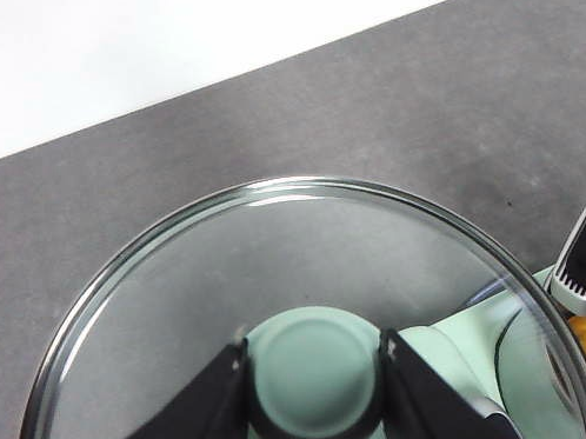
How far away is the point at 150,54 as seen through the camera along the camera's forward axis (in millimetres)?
564

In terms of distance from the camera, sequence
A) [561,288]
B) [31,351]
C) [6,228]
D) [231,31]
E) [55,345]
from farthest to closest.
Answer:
[231,31]
[6,228]
[31,351]
[561,288]
[55,345]

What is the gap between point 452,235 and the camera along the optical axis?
0.17m

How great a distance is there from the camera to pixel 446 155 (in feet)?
1.82

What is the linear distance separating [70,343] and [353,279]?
0.978 ft

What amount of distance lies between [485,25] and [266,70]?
0.906ft

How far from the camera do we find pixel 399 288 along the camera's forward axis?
447mm

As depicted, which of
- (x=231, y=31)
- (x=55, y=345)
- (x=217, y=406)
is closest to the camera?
(x=217, y=406)

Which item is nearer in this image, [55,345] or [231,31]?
[55,345]

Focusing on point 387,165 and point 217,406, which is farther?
point 387,165

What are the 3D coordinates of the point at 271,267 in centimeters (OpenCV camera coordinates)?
(-1.7, 3.9, 42.7)

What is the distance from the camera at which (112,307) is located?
16.9 centimetres

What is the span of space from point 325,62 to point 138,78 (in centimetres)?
21.3

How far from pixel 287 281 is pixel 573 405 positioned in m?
0.29

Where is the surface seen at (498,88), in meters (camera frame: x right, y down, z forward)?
(0.232, -0.148, 0.599)

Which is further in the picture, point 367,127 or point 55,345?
point 367,127

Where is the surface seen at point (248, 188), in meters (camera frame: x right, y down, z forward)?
(-0.015, -0.010, 0.182)

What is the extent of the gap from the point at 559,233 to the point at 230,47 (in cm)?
39.6

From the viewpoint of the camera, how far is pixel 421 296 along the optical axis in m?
0.45

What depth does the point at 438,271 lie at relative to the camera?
1.471 feet

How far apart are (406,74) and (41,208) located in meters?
0.42

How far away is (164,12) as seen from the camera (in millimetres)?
532

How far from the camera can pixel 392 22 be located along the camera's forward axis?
664 mm
